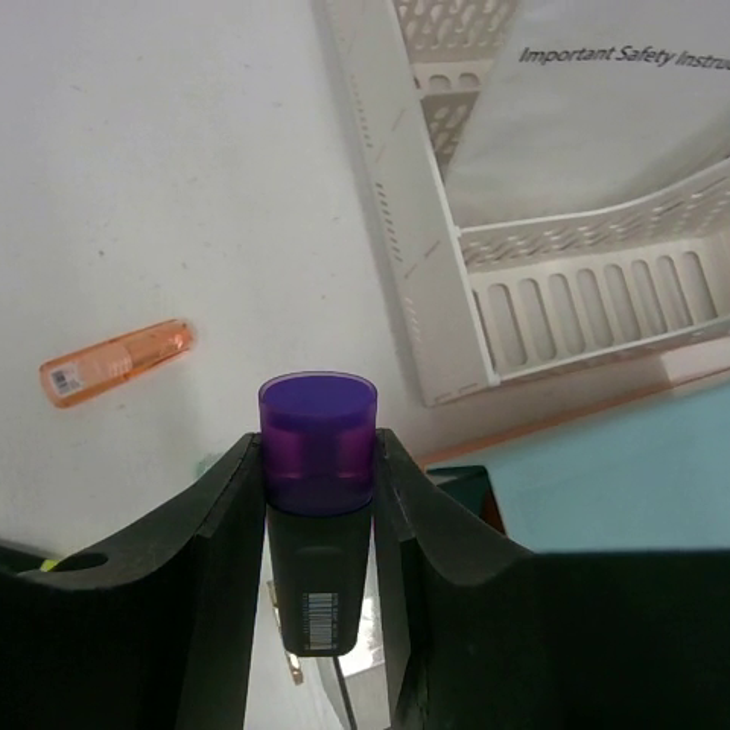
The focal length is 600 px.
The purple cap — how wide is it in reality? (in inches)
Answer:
1.0
